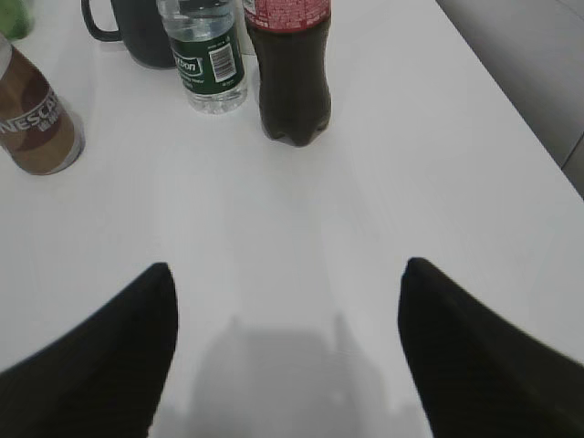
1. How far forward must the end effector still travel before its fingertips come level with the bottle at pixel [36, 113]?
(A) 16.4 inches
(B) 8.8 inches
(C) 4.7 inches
B
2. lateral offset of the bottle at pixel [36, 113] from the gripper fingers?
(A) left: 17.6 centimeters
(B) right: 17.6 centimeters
A
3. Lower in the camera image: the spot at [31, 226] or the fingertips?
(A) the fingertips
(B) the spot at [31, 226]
A
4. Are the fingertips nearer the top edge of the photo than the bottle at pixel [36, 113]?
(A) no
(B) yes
A
